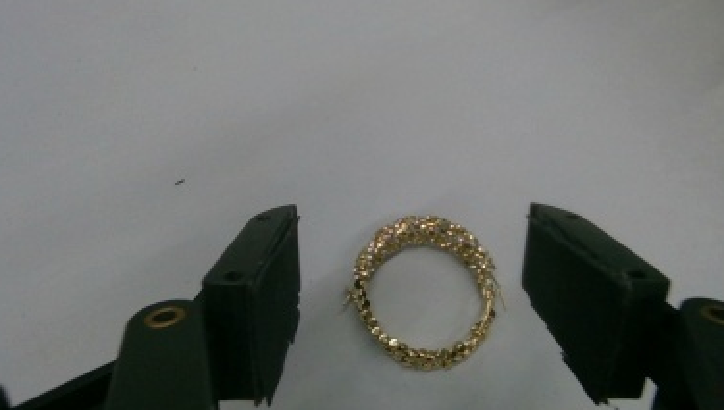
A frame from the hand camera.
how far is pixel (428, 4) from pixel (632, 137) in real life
11.2 cm.

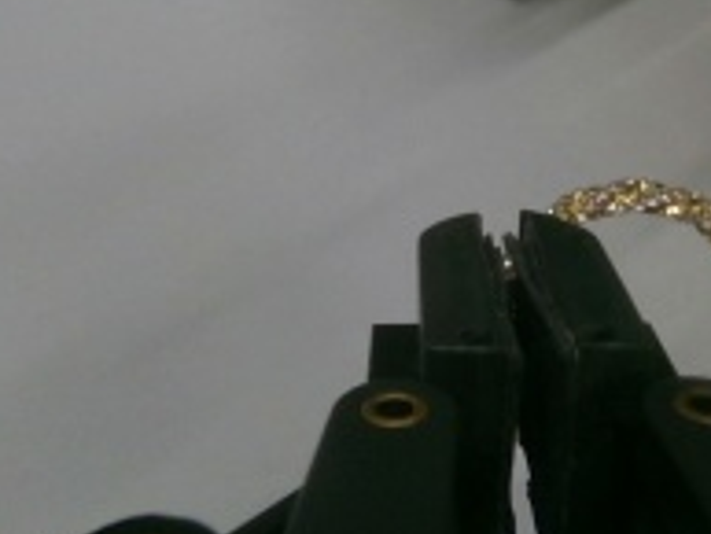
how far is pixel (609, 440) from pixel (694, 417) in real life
1.0 cm.

